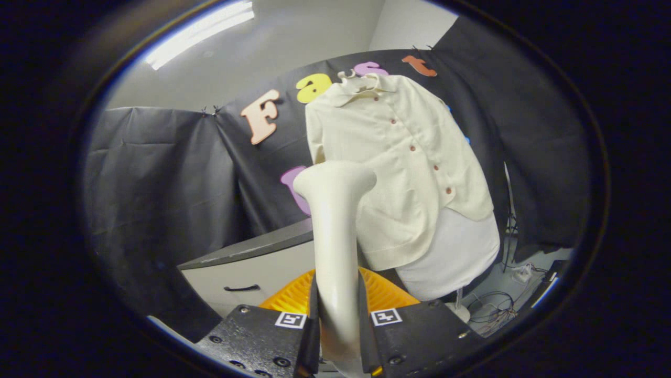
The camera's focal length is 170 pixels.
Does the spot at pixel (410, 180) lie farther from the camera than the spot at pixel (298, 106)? no
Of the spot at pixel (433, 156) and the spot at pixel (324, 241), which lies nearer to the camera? The spot at pixel (324, 241).
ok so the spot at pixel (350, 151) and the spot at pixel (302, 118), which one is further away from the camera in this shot The spot at pixel (302, 118) sits farther back.
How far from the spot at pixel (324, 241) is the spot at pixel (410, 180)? Around 326 mm, point to point.
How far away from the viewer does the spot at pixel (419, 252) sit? Somewhere near 366 mm.
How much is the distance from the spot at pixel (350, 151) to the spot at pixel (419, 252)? Approximately 334 mm.
